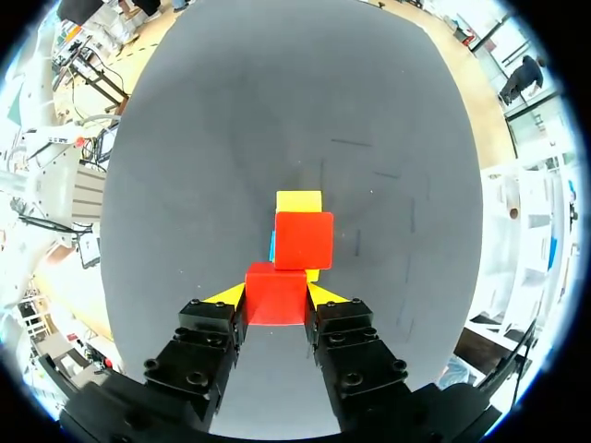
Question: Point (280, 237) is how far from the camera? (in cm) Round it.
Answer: 10

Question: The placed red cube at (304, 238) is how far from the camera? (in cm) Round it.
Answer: 10

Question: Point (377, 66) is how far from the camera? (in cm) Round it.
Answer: 23

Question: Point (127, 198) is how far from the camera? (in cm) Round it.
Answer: 21

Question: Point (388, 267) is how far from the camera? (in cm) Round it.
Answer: 21

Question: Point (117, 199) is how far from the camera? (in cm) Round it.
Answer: 21

